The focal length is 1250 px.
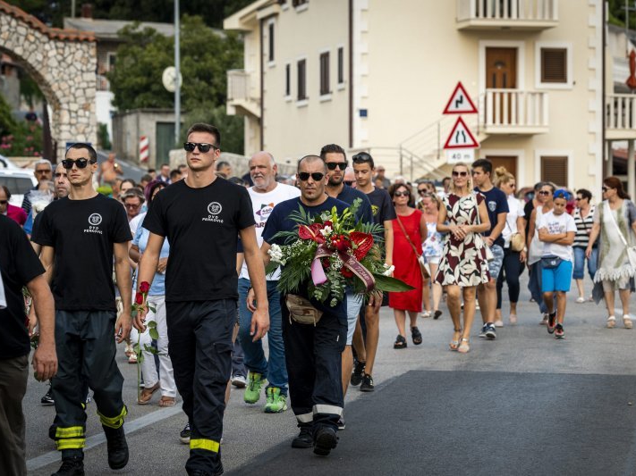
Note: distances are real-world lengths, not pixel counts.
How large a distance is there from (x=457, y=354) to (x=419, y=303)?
1124 mm

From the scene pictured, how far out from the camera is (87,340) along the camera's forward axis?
779 centimetres

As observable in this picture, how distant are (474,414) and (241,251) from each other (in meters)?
2.17

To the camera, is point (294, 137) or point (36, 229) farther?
point (294, 137)

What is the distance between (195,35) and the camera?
6096 centimetres

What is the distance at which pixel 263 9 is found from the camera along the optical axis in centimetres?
4708

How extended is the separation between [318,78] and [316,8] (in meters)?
2.35

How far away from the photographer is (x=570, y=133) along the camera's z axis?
40995mm

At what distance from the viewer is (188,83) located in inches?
2394

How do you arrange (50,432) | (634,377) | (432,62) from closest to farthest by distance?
(50,432)
(634,377)
(432,62)

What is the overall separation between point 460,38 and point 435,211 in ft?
70.0

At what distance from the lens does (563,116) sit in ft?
134

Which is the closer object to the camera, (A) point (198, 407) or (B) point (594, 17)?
(A) point (198, 407)

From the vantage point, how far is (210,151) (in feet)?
25.1

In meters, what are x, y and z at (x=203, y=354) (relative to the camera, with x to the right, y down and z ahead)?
(-0.68, 0.69, 7.37)

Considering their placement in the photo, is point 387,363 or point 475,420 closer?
point 475,420

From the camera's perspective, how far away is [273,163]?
34.0ft

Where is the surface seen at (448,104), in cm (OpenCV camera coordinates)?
(221, -225, 2112)

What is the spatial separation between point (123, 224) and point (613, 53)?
167ft

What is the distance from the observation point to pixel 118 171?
22851 millimetres

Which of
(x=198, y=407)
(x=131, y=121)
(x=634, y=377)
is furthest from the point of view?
(x=131, y=121)

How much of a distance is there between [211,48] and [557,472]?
55531 mm

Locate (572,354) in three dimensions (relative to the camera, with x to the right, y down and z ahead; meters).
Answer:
(2.70, 1.23, 13.27)
